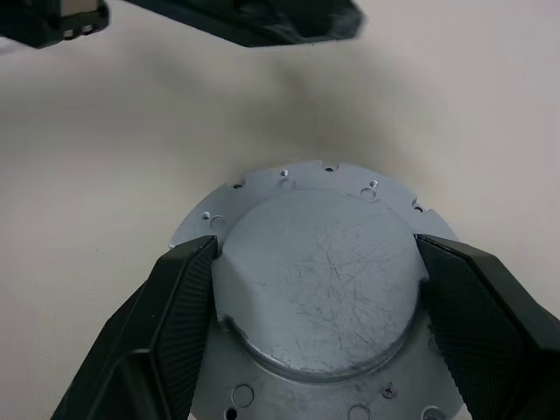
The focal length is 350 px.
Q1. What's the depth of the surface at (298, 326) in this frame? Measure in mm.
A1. 81 millimetres

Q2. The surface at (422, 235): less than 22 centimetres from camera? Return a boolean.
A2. true

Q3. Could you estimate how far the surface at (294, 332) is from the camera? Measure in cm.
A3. 8.0 centimetres

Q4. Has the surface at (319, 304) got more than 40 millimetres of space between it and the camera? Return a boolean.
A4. true

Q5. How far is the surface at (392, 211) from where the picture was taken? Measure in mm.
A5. 100 millimetres

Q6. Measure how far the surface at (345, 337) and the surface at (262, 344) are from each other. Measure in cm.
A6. 1.9 centimetres

